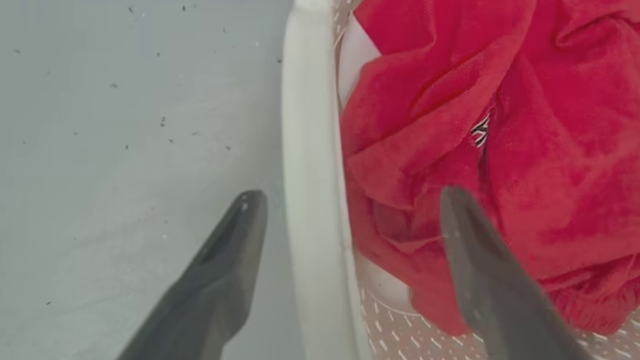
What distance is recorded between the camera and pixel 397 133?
0.199m

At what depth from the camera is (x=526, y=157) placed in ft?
0.651

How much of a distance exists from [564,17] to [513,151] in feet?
0.242

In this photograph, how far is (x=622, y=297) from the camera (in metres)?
0.214

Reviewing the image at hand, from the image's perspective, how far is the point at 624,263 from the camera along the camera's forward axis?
0.203m

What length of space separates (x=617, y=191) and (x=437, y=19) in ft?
0.393

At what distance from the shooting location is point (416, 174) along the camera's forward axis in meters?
0.202

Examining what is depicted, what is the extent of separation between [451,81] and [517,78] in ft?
0.121

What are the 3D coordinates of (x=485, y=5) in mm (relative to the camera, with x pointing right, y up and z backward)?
(75, 80, -194)

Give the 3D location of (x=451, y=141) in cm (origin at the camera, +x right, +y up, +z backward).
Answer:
(5.8, 1.7, -19.3)

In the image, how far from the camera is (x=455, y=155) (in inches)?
7.83

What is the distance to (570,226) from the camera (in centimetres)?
20.2

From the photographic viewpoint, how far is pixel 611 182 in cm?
19.9

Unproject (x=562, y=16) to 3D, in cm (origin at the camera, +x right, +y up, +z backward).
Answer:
(12.1, 8.2, -20.7)

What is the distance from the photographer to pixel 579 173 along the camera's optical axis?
0.637 ft

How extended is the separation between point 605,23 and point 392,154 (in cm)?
13.0
